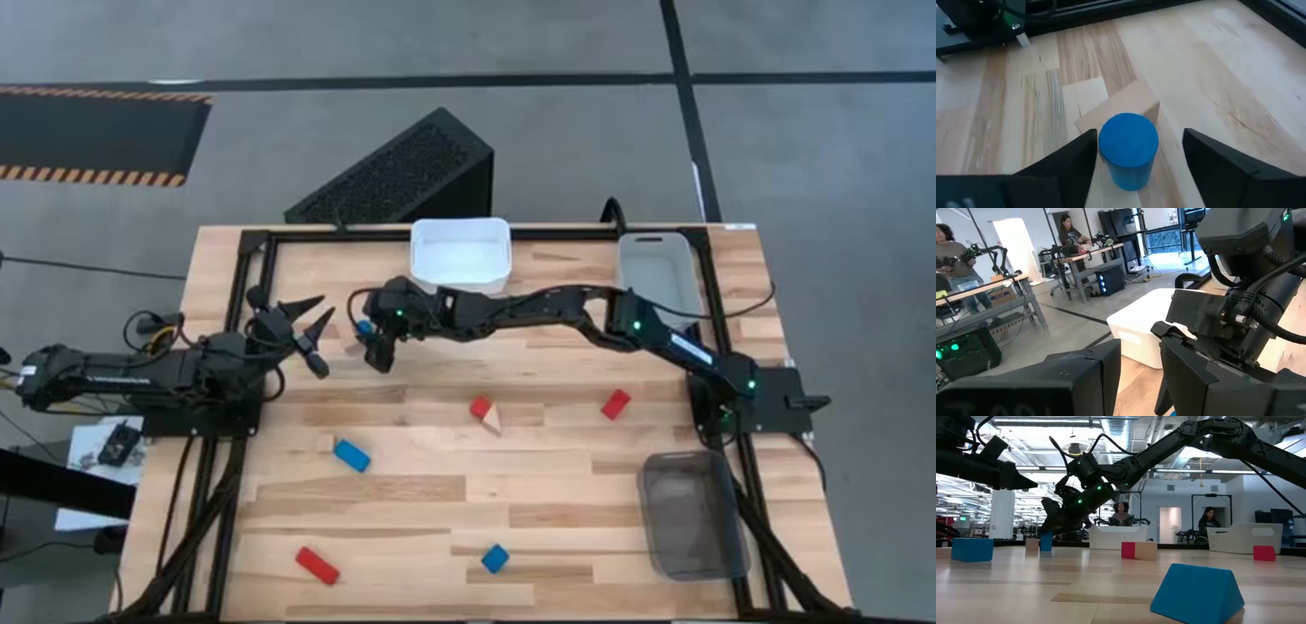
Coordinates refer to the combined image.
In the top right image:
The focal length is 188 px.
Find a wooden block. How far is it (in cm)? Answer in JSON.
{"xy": [1124, 104], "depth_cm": 14.2}
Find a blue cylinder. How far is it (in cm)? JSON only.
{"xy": [1127, 148], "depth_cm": 8.8}
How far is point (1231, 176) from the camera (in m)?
0.066
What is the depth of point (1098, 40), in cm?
24.4
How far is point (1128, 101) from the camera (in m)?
0.144
